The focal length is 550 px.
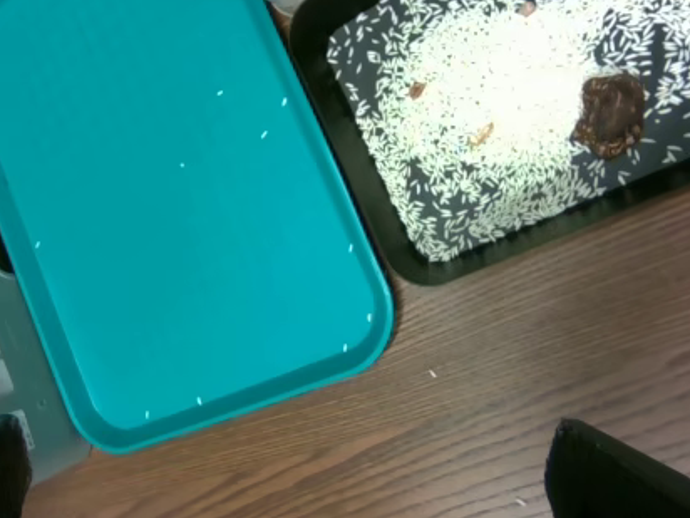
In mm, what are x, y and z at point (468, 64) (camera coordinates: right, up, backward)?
(73, 117, -332)

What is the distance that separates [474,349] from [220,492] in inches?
9.18

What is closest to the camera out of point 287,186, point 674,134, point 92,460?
point 674,134

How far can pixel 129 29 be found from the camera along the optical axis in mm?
399

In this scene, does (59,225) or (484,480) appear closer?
(484,480)

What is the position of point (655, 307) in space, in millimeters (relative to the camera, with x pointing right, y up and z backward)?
(172, -27, -323)

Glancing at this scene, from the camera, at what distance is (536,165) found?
0.329 meters

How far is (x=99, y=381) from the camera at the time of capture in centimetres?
44.5

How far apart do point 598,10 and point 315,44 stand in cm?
16.4

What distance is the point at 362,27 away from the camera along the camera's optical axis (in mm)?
348

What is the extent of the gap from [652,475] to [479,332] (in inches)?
11.05

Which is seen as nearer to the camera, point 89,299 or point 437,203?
point 437,203

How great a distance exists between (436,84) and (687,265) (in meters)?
0.172

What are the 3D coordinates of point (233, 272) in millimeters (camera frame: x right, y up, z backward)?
(-83, -10, -396)

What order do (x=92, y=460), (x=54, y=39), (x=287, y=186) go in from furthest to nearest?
1. (x=92, y=460)
2. (x=54, y=39)
3. (x=287, y=186)

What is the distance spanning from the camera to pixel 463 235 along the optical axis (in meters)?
0.347

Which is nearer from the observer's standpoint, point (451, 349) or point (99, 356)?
point (451, 349)

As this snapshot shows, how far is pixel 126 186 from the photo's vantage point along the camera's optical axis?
41.5 cm

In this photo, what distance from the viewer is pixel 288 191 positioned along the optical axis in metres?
0.375

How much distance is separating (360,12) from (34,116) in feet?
0.956

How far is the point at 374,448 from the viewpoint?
38.3 centimetres

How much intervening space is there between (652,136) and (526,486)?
8.65 inches

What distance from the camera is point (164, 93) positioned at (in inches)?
15.57
